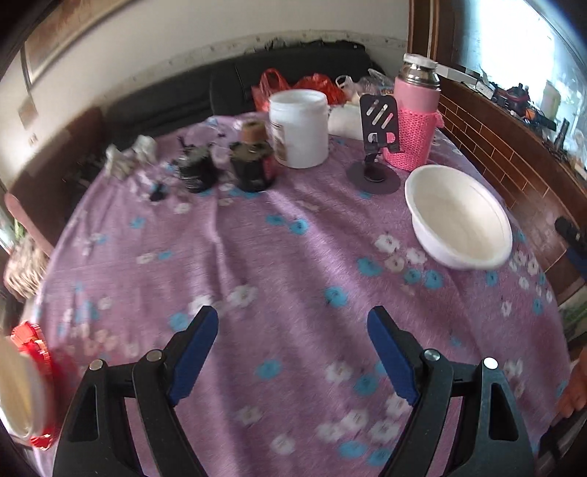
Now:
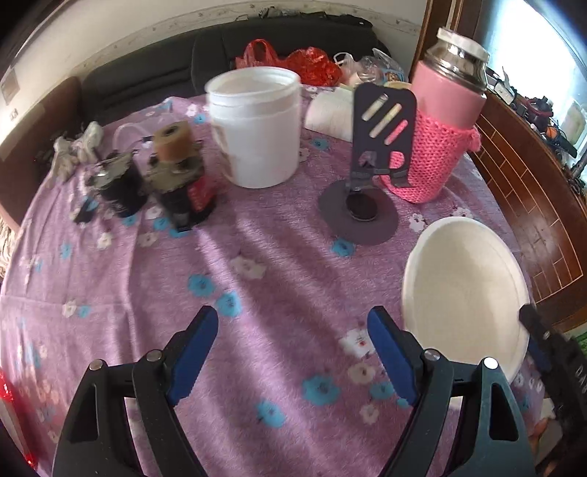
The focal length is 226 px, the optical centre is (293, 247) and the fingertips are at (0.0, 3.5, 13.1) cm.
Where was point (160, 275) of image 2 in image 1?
[242, 218]
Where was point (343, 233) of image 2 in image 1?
[365, 189]
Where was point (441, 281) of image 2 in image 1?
[435, 207]
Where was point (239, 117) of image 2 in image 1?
[293, 118]
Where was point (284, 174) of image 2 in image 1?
[320, 159]
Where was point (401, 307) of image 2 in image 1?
[411, 224]
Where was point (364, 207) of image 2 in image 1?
[376, 174]
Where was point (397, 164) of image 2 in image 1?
[391, 140]
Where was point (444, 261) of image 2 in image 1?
[434, 194]
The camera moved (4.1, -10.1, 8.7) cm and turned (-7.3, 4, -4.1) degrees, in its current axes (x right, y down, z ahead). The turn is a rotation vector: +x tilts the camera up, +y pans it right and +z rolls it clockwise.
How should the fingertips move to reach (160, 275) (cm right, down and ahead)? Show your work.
Same point in image 1: (242, 218)
Lens distortion: noticeable, but triangulation still works here
Without the rotation = (242, 218) rotated by (7.3, -4, 4.1) degrees = (227, 183)
Disparity in y = 183 - 275 = -92 px
Pixels from centre = 183 - 247 = -64 px
Depth = (focal length · move down - pixels from centre · move ahead) / disparity = (226 · (-10.1) - (-64) · 8.7) / (-92) = (-2282.6 - (-556.8)) / (-92) = -1725.8 / (-92) = 18.8 cm
Right of the camera ≈ -12.7 cm
Down from the camera ≈ 2.6 cm
From the fingertips = (right, down, depth) - fingertips = (-12.7, 2.6, 18.8) - (0.0, 3.5, 13.1) = (-12.7, -0.9, 5.7) cm
Between the fingers? no
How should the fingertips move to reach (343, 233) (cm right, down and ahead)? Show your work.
Same point in image 1: (365, 189)
Lens distortion: too large to triangulate
Depth ≈ 20.4 cm
Right of the camera = (x - centre x) · depth / focal length = (343 - 293) · 20.4 / 226 = 4.5 cm
Down from the camera = (y - centre y) · depth / focal length = (233 - 247) · 20.4 / 226 = -1.3 cm
From the fingertips = (right, down, depth) - fingertips = (4.5, -1.3, 20.4) - (0.0, 3.5, 13.1) = (4.5, -4.8, 7.3) cm
Between the fingers? no
